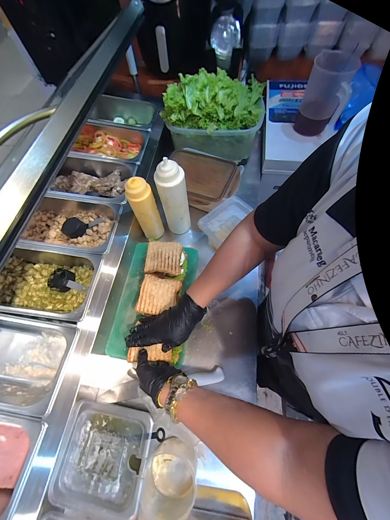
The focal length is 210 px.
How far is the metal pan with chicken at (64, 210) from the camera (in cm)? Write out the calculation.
Edge pixels: (32, 215), (113, 230)
Real size ≈ 24.9 cm
Size in pixels = √((113 − 32)² + (230 − 215)²) = 82 px
Depth = focal length × real size ÷ size in pixels = 210 × 24.9 ÷ 82 = 63.8 cm
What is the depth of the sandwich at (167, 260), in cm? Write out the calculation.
Edge pixels: (145, 259), (185, 258)
Real size ≈ 11.2 cm
Size in pixels = √((185 − 145)² + (259 − 258)²) = 40 px
Depth = focal length × real size ÷ size in pixels = 210 × 11.2 ÷ 40 = 58.8 cm
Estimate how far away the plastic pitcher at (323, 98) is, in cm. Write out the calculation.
Edge pixels: (343, 51), (297, 133)
Real size ≈ 32.0 cm
Size in pixels = √((343 − 297)² + (133 − 51)²) = 94 px
Depth = focal length × real size ÷ size in pixels = 210 × 32.0 ÷ 94 = 71.5 cm
